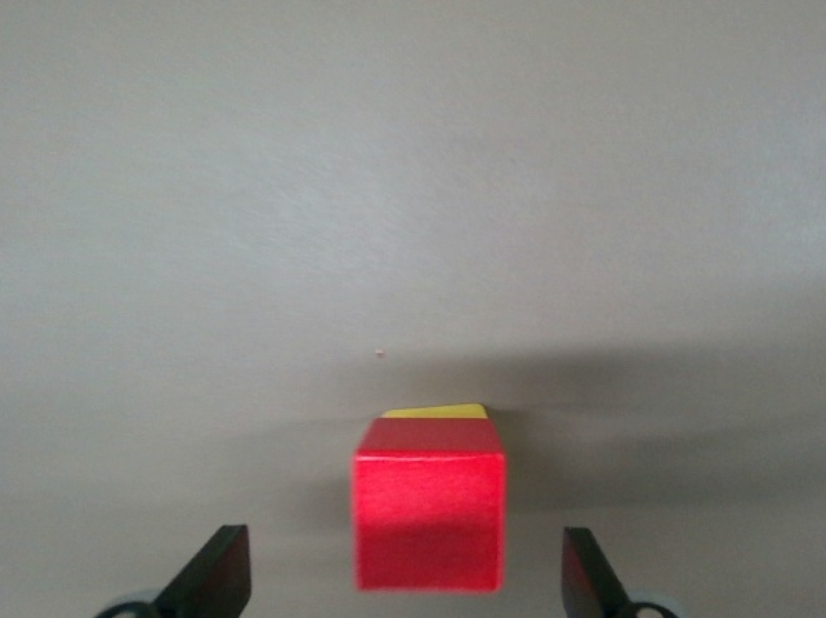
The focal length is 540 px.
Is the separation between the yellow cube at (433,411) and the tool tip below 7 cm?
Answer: No.
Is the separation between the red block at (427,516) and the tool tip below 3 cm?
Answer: Yes.
